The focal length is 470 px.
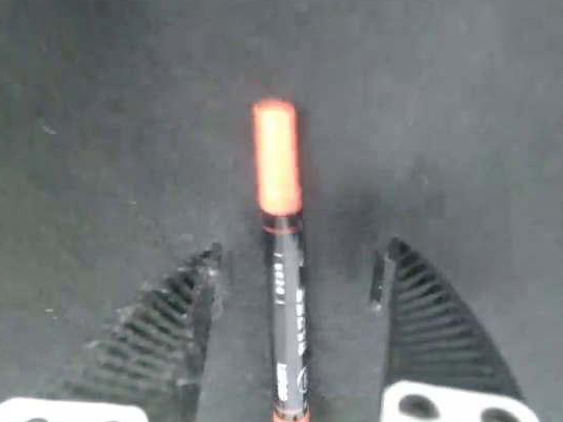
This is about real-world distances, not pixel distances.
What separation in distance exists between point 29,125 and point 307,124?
0.238ft

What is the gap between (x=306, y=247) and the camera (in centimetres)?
13.7

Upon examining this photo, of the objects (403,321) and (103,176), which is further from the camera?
(103,176)

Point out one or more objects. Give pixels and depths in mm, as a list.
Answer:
- orange-red cap (281, 176): 118 mm

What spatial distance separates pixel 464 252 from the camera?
13.7 centimetres

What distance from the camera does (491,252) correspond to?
137mm

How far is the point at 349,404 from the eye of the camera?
0.165m

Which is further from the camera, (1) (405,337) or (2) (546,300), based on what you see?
(2) (546,300)

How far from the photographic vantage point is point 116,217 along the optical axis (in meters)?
0.134

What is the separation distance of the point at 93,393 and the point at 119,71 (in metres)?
0.074

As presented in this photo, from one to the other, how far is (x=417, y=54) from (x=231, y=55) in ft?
0.146

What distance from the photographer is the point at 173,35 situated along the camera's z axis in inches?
4.38

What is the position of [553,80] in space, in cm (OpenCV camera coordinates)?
(6.5, -3.1, 11.4)

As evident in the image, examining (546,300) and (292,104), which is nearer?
(292,104)

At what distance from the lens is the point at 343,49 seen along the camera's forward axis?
4.40 inches

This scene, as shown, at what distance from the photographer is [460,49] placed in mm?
111

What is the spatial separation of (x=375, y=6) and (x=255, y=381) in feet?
0.397

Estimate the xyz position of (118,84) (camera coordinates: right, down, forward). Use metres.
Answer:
(-0.041, -0.032, 0.117)
